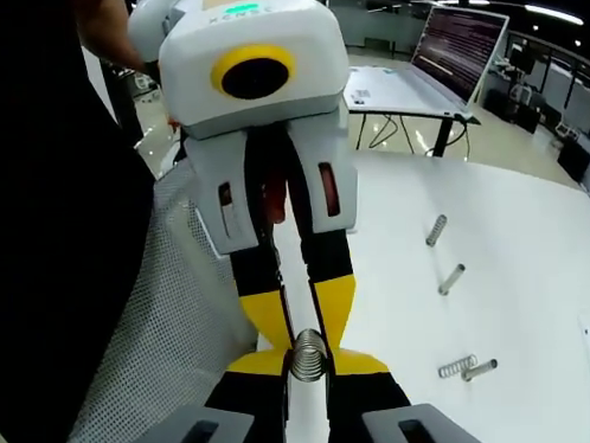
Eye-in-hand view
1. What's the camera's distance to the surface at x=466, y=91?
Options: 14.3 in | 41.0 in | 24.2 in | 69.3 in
14.3 in
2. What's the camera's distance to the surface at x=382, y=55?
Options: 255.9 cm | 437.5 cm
437.5 cm
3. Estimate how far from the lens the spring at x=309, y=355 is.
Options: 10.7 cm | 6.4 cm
10.7 cm
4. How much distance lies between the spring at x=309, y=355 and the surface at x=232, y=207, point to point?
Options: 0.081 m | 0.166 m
0.081 m
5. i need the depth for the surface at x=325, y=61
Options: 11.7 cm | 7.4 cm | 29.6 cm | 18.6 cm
7.4 cm
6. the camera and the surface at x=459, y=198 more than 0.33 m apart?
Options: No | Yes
Yes
